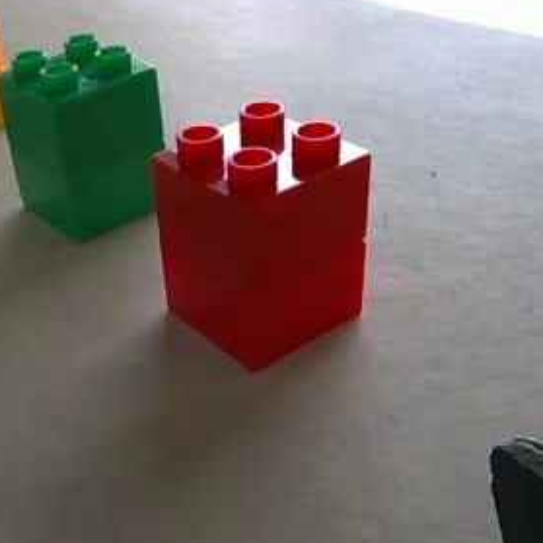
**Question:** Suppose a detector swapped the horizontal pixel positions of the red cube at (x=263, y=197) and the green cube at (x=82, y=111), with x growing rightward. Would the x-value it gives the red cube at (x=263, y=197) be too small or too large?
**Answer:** Too small.

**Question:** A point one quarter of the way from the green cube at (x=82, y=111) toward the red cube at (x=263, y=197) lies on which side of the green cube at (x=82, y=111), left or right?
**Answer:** Right.

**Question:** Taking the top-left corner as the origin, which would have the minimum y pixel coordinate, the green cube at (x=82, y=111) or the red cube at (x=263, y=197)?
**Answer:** The green cube.

